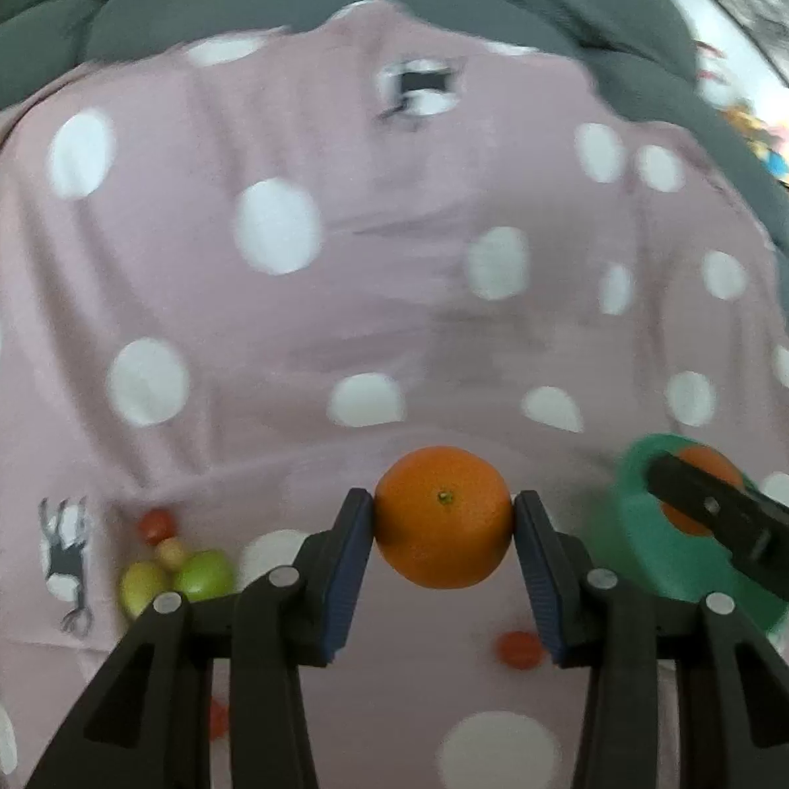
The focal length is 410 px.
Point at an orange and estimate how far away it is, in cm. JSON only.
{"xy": [441, 504], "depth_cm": 10.9}
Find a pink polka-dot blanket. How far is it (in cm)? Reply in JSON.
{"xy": [224, 275], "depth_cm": 26.3}
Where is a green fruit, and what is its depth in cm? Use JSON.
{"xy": [206, 576], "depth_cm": 20.2}
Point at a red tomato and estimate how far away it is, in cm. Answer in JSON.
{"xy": [158, 522], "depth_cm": 22.1}
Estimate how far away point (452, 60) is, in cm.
27.4
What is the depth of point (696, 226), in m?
0.445
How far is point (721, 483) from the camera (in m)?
0.121
